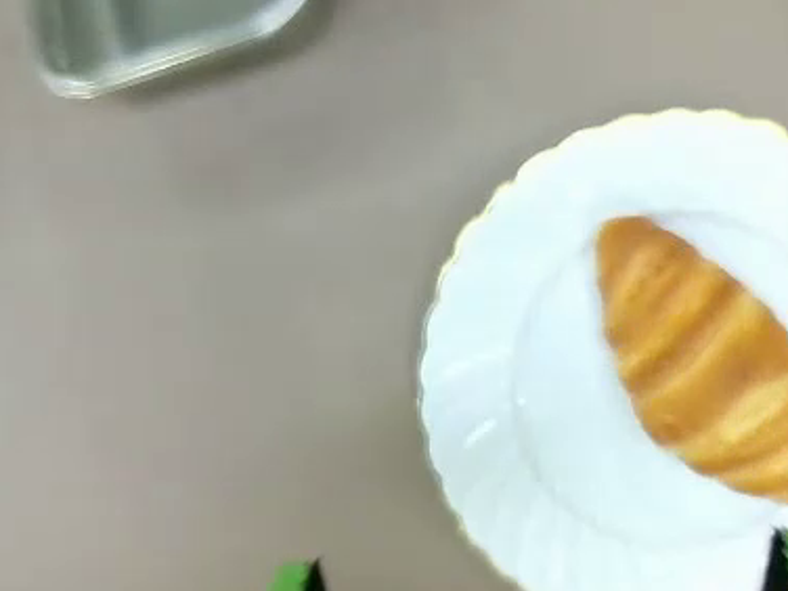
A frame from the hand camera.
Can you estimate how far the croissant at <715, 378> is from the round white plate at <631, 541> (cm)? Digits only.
9.4

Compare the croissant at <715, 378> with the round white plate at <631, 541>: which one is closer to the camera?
croissant

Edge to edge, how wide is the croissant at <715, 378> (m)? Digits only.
0.066

